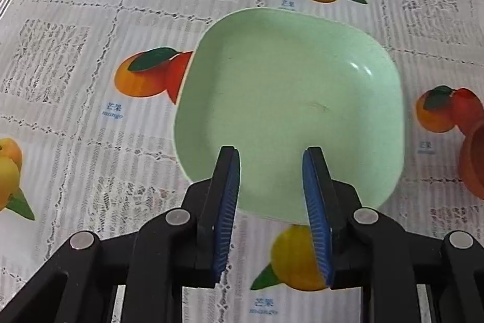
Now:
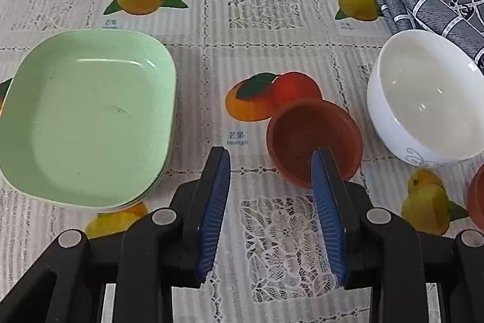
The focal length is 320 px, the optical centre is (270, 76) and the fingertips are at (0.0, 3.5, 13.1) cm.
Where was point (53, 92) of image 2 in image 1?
[236, 76]
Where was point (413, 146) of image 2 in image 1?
out of view
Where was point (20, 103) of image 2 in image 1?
[200, 87]
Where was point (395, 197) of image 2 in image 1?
out of view
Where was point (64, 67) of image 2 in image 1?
[248, 49]
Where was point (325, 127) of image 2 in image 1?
out of view
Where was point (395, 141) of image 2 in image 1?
out of view
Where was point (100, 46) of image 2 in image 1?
[297, 32]
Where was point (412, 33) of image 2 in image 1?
out of view
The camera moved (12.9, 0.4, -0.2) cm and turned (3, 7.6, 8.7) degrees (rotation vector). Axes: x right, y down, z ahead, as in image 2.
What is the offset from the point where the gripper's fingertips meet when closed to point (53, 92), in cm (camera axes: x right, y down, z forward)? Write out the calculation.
In image 1: (236, 76)
Lens distortion: too large to triangulate
Depth ~ 22.3 cm
Right of the camera ~ -18.2 cm
Down from the camera ~ 1.3 cm
Offset = (right, down, depth) - fingertips = (-18.2, 1.3, 22.3) - (0.0, 3.5, 13.1) = (-18.2, -2.2, 9.2) cm
Between the fingers? no
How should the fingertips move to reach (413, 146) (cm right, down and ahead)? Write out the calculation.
In image 1: out of view, so can't triangulate
Depth ~ 20.3 cm
Right of the camera ~ 10.0 cm
Down from the camera ~ 4.9 cm
Offset = (right, down, depth) - fingertips = (10.0, 4.9, 20.3) - (0.0, 3.5, 13.1) = (10.0, 1.4, 7.2) cm
Between the fingers? no
